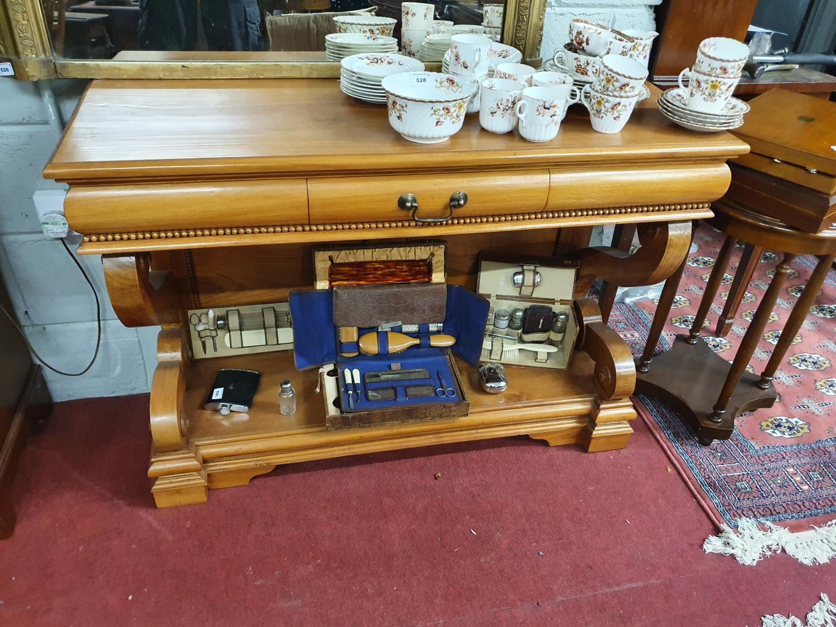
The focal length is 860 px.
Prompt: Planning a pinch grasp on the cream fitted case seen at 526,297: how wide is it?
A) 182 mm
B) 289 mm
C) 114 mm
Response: A

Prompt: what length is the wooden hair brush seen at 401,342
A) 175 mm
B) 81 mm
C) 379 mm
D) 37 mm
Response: A

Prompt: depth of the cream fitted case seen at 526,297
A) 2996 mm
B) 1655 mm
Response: B

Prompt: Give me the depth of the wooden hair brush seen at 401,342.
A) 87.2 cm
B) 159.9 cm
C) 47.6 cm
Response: B

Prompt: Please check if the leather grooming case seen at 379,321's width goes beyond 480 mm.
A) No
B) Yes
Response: A

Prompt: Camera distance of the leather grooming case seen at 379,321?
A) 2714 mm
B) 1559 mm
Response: B

